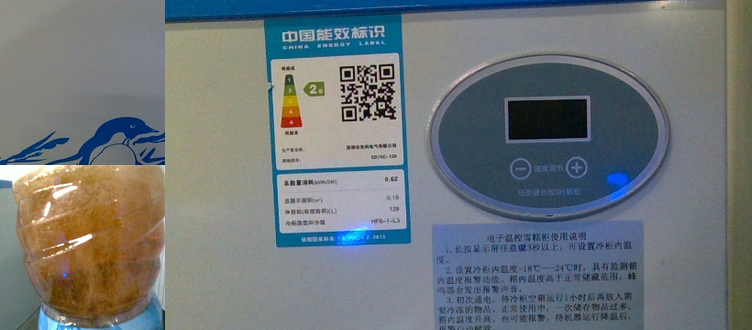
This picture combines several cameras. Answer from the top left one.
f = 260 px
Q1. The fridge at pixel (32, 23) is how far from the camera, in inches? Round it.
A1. 7in

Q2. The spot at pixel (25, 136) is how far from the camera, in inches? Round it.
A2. 9in

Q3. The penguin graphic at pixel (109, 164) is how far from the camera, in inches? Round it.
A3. 10in

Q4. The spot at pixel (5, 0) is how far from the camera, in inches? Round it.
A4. 7in

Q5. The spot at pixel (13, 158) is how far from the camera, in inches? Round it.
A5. 10in

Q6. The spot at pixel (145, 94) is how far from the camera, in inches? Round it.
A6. 8in

